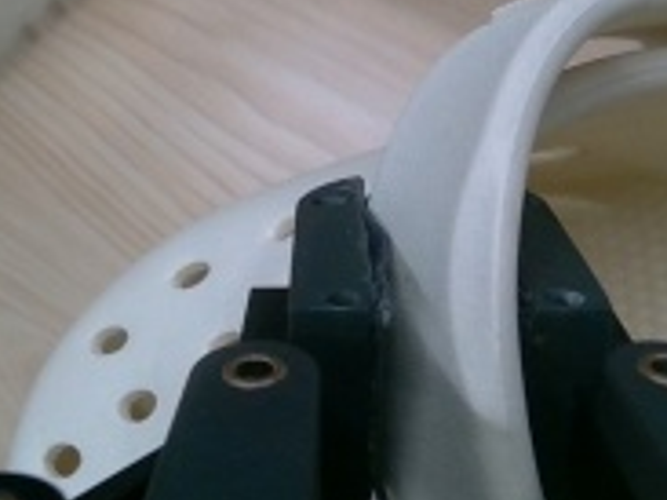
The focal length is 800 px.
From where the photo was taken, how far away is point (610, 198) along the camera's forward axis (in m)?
0.172

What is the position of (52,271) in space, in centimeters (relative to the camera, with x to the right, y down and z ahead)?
(-9.6, 0.7, 27.5)

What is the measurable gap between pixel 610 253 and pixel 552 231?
0.295 ft

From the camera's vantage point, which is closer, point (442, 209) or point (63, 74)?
point (442, 209)

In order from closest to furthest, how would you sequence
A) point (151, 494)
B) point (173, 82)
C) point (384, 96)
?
point (151, 494) → point (384, 96) → point (173, 82)

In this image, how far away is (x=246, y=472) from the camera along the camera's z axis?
0.197 ft

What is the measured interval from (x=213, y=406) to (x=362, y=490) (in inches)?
0.90

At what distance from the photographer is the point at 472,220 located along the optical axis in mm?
82

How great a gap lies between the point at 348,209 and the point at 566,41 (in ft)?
0.106

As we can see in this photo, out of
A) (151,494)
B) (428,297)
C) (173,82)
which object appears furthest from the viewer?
(173,82)

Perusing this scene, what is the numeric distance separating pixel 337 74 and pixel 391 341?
19.5 cm

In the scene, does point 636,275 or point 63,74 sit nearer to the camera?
point 636,275

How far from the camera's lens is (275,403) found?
6.8 centimetres

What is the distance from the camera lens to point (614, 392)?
7.0cm

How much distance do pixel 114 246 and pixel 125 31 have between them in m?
0.092

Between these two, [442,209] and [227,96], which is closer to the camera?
[442,209]

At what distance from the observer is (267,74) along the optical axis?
0.278m

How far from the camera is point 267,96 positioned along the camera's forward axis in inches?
10.82

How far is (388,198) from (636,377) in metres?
0.038

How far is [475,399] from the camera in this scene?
76 mm

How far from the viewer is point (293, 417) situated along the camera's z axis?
0.066 metres

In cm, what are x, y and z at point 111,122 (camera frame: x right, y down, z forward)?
(-8.2, -4.7, 29.2)

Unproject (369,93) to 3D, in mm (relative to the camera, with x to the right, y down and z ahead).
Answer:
(12, -52, 262)
